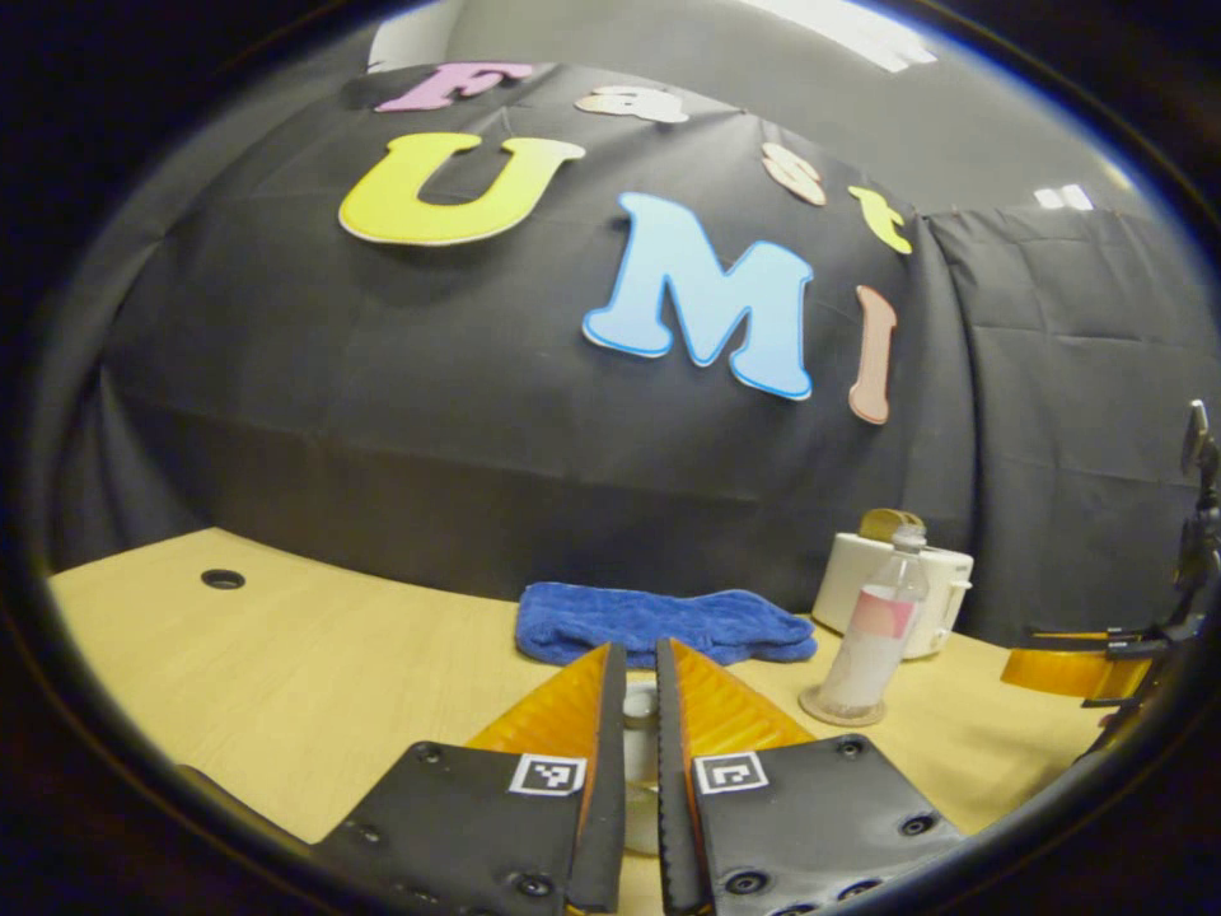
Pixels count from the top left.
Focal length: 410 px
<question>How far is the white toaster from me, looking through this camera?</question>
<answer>Looks like 524mm.</answer>
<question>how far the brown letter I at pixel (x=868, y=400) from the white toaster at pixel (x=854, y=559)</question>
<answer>Approximately 343mm.</answer>
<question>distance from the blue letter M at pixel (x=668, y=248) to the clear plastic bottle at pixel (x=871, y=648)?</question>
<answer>That's roughly 617mm.</answer>
